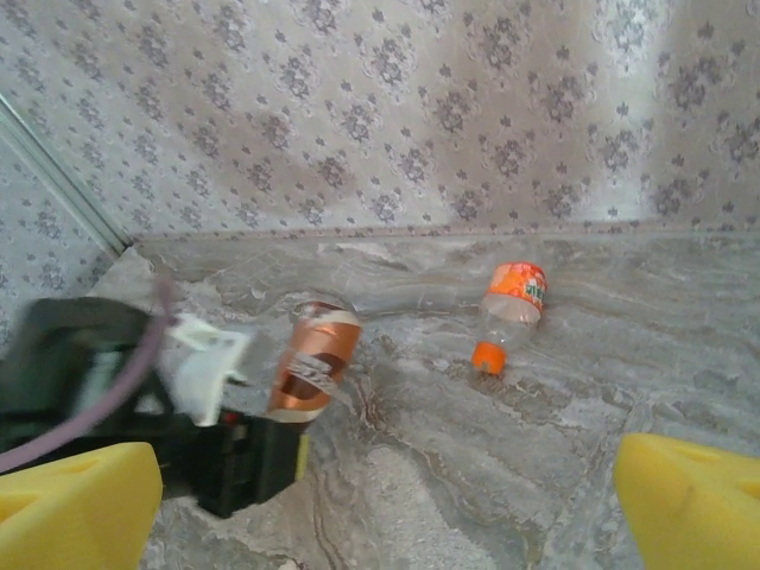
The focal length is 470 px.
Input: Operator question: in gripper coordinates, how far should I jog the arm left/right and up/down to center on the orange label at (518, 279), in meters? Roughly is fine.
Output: Right 0.14 m / down 0.12 m.
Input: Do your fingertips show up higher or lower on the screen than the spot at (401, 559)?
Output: Higher.
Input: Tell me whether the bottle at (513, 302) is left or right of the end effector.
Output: Right.
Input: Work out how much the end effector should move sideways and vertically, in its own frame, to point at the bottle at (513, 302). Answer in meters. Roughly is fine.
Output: Right 0.13 m / down 0.14 m.
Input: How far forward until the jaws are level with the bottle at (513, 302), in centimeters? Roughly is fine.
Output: 33 cm.
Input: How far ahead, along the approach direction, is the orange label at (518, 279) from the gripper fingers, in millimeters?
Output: 353 mm.
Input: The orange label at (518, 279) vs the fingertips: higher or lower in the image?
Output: Higher.
